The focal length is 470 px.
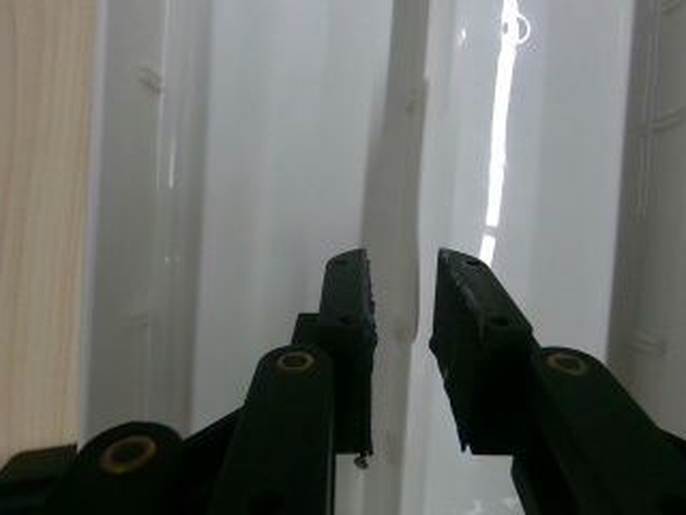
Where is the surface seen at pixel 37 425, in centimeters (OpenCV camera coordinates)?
(-16.9, 9.3, 26.3)

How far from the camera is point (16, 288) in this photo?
262 mm

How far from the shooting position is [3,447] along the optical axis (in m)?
0.264

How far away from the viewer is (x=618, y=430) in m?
0.056

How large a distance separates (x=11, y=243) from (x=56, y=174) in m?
0.045

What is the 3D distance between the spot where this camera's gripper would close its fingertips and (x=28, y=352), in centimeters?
24.4

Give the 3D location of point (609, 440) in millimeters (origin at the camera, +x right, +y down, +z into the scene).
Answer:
(32, 22, 54)

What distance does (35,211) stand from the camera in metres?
0.261

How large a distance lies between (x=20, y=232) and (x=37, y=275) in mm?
25

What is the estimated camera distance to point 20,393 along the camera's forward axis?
0.263 meters

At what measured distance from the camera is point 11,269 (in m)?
0.261

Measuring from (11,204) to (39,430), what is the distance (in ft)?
0.411

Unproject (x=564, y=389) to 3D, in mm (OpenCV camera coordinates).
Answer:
(32, 19, 64)

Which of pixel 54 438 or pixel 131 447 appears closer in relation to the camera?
pixel 131 447

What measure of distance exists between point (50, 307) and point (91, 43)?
0.480 ft

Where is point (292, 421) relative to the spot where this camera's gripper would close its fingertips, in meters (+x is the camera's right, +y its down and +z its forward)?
(-0.021, 0.013, -0.053)

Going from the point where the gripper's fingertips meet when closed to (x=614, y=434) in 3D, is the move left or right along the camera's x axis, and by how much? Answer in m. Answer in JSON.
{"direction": "right", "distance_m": 0.019}

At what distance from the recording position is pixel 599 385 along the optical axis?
2.56 inches

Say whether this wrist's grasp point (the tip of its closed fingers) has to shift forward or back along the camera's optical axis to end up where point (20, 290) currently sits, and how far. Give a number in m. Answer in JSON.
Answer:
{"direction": "forward", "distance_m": 0.149}

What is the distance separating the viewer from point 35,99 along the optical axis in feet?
0.850

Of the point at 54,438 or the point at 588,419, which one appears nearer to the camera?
the point at 588,419

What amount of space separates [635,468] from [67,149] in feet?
0.954

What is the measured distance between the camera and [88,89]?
0.851 ft

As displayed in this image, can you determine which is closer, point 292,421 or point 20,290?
point 292,421

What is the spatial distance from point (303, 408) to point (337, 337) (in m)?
0.019
